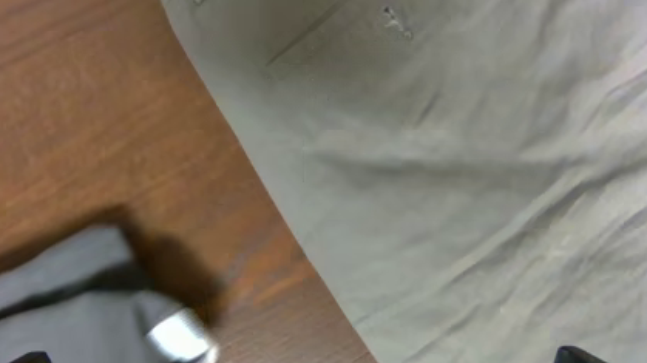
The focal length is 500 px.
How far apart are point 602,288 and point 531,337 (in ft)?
0.137

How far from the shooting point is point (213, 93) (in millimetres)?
277

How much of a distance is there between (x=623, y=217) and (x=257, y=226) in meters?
0.186

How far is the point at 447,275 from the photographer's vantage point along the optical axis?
256 millimetres

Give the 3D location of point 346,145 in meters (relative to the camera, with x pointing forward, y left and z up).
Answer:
(0.265, -0.012, 0.018)

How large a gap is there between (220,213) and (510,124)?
16.0 cm

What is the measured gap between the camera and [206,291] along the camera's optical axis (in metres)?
0.275

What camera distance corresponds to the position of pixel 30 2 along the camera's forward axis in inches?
11.58

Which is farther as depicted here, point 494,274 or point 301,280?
point 301,280

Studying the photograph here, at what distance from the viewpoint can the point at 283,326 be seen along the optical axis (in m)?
0.272

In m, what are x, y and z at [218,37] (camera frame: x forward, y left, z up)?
(0.278, 0.058, 0.079)

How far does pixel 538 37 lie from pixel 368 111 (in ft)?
0.300

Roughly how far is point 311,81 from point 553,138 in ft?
0.414

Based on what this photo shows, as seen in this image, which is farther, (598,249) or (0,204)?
(0,204)

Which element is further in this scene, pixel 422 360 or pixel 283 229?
pixel 283 229

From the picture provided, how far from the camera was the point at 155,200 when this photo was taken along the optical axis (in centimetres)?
28.1

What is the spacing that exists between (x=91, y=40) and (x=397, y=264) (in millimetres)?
217

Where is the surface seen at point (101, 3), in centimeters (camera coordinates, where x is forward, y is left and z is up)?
(29.3, 13.1, 10.5)

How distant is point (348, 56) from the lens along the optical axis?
0.269 meters

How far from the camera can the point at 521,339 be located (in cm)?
25.1

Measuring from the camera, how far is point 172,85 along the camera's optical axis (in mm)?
288
